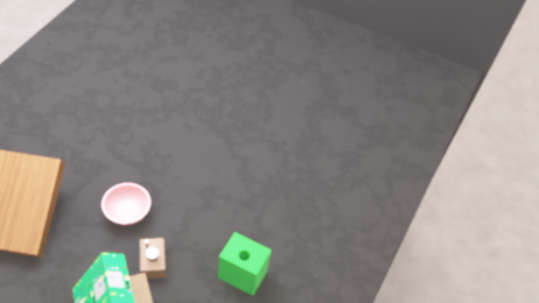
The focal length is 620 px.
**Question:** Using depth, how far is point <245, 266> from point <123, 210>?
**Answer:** Approximately 266 millimetres

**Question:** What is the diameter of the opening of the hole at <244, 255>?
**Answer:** Approximately 19 millimetres

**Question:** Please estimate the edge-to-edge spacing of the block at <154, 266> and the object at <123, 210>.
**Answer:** Approximately 36 millimetres

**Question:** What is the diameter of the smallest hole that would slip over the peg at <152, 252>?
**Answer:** Approximately 20 millimetres

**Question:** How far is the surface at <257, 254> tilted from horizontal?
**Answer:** Approximately 1 deg

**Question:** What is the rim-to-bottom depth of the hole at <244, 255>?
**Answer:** Approximately 24 millimetres

